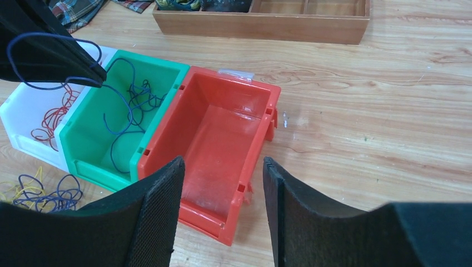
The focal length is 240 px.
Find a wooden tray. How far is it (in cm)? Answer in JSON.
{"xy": [305, 20], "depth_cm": 35.7}
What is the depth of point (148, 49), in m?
0.444
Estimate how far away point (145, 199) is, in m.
0.083
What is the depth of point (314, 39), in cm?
38.4
